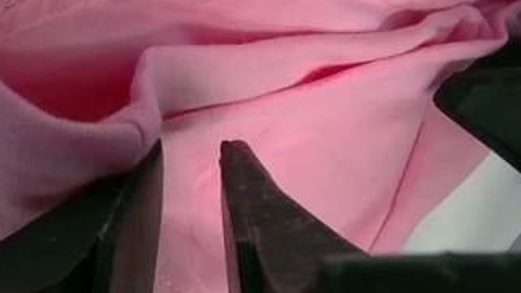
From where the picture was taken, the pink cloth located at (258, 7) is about 0.151 m away.
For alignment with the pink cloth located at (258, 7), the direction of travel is right.
